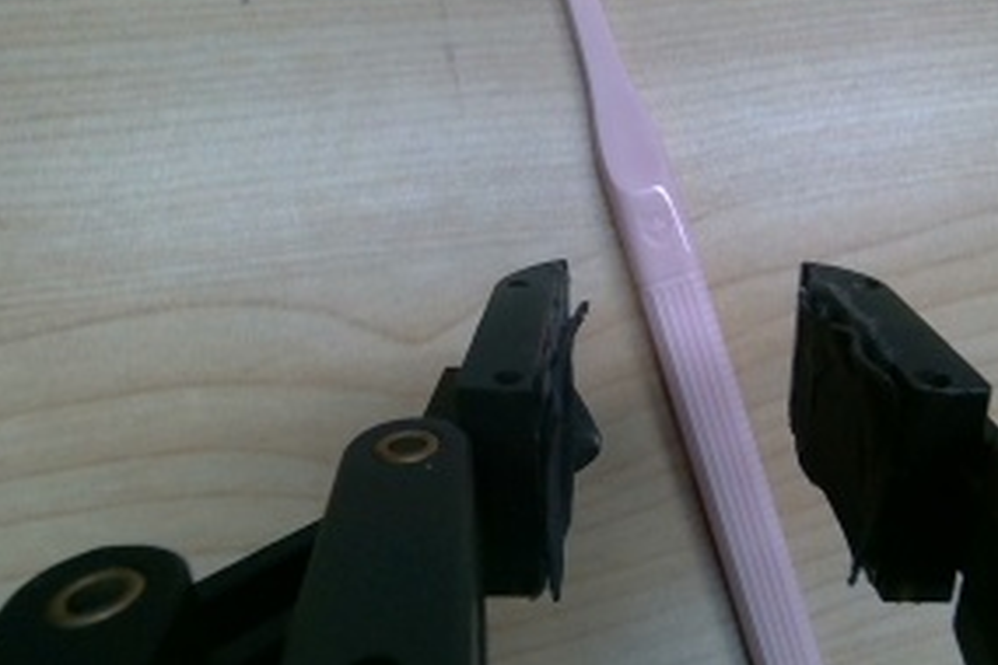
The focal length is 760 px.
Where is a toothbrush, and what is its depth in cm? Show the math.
Pixel: (639, 176)
Edge pixels: (645, 308), (705, 289)
Size in pixels = sqrt((705 - 645)**2 + (308 - 289)**2) = 63 px
Physical size ~ 1.2 cm
Distance from the camera = focal length * physical size / size in pixels = 760 * 1.2 / 63 = 14.5 cm
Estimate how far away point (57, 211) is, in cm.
13.0
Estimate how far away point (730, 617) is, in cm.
14.4
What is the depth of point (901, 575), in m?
0.080
